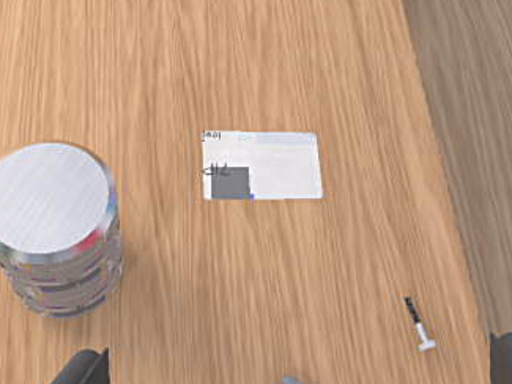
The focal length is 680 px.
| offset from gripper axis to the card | 0.025 meters to the left and 0.008 meters up |
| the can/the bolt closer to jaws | the can |
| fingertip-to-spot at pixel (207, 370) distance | 0.299 meters |
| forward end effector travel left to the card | 0.351 meters |
